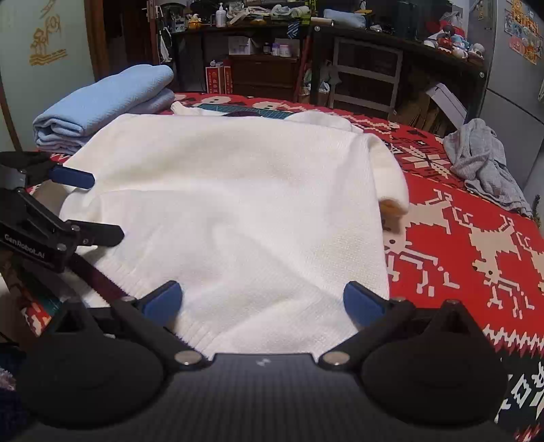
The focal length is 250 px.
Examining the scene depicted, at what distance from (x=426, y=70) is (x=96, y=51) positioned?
79.91 inches

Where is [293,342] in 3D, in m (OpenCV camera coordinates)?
(0.015, 0.060, 0.115)

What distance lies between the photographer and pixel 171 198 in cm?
21.5

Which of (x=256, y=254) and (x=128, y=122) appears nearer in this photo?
(x=256, y=254)

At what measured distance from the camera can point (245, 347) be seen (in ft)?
0.394

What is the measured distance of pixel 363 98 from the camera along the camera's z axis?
144.9 cm

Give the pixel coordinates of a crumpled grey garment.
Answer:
(483, 159)

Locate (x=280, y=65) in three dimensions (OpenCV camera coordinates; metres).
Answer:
(0.108, -0.981, 1.354)

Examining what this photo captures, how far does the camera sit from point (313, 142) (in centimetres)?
22.6

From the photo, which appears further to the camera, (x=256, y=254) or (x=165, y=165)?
(x=165, y=165)

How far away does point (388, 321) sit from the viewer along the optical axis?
73mm

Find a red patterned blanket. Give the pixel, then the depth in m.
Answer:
(476,238), 0.193 m

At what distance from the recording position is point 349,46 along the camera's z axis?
126.8 centimetres

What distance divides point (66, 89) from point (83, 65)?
194 millimetres

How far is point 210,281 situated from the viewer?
154 mm

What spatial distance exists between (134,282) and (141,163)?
15.0cm

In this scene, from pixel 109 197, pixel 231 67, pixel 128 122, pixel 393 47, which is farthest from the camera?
pixel 231 67

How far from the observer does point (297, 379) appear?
0.049 metres
